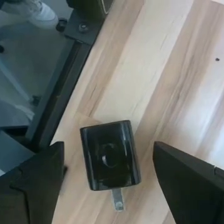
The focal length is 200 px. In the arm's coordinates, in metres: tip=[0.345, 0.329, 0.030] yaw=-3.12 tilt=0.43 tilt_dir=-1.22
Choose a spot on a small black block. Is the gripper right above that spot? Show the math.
Small black block: at (108, 155)
Where the gripper would land: (110, 147)
Offset right in the picture ≈ -0.001 m
Offset up in the picture ≈ -0.005 m
Picture right, in the arm's axes = (cos(yaw), sin(yaw)) = (cos(-3.12), sin(-3.12)) = (-1.000, -0.022)
Picture up, in the arm's axes = (-sin(yaw), cos(yaw)) = (0.022, -1.000)
Move = offset right × picture right + offset up × picture up = -0.001 × (-1.000, -0.022) + (-0.005) × (0.022, -1.000) = (0.001, 0.005) m
Target = tip + move = (0.345, 0.329) + (0.001, 0.005) = (0.346, 0.334) m
Length of the move = √(0.001² + 0.005²) = 0.005 m
Lined up (within 0.02 m)? 0.005 < 0.02, so yes
